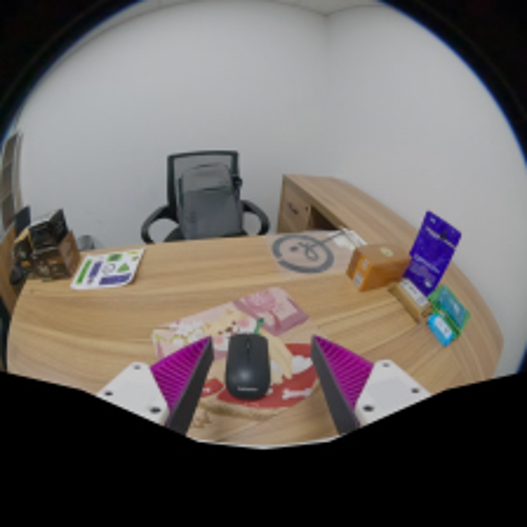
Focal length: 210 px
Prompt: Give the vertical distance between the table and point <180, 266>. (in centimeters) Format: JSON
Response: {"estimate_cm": 0.0}

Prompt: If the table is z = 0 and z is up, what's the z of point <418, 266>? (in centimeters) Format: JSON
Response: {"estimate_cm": 5.9}

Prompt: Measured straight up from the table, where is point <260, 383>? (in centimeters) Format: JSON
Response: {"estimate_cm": 3.2}

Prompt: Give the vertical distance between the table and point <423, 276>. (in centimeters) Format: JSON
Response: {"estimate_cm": 4.3}

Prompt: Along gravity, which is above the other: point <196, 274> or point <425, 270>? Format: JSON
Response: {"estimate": "point <425, 270>"}

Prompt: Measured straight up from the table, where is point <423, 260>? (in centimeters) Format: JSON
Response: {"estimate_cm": 7.8}

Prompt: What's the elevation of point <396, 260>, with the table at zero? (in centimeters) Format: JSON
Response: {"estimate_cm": 7.6}

